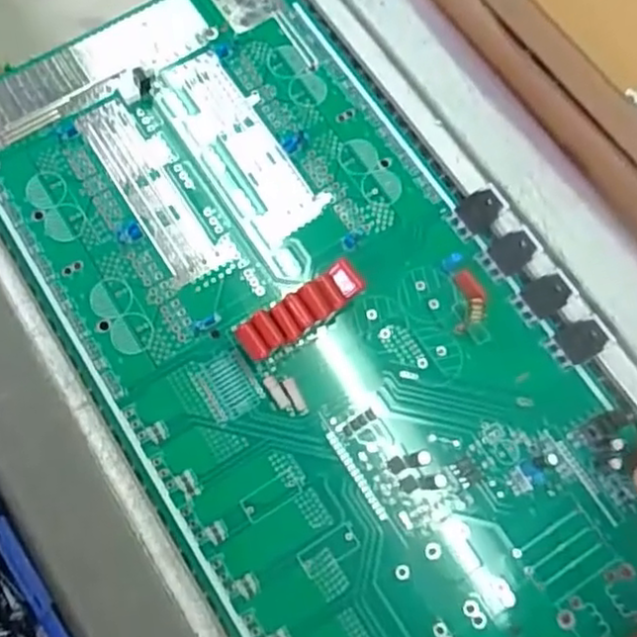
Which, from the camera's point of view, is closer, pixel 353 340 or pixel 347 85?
pixel 353 340

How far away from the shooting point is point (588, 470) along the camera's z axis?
0.301m

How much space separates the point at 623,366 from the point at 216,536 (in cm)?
18.3

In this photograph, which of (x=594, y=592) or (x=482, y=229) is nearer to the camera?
(x=594, y=592)

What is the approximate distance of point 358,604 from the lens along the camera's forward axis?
27.4cm

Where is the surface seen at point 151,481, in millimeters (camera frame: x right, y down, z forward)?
(-70, 66, 274)

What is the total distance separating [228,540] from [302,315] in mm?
95

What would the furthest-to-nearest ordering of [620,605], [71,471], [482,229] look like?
[482,229] → [620,605] → [71,471]

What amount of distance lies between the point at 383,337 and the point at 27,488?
0.526 ft

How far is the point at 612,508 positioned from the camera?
299 millimetres

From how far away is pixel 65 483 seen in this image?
26.0 cm

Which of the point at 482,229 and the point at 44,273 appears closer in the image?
the point at 44,273

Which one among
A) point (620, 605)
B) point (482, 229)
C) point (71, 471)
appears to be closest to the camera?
point (71, 471)

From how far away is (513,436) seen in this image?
301 mm

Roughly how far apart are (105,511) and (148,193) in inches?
5.60

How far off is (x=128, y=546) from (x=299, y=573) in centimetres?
6.8

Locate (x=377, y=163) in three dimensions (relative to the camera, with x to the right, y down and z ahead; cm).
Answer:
(2.5, -7.3, 32.6)

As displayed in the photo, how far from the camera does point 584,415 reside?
306 mm

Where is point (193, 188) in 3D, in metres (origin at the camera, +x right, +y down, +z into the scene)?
(-0.060, -0.061, 0.314)

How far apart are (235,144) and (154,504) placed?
0.168 meters

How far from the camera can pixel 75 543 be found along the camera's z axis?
25.4 centimetres

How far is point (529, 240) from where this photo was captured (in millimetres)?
306

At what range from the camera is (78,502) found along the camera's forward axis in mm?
259
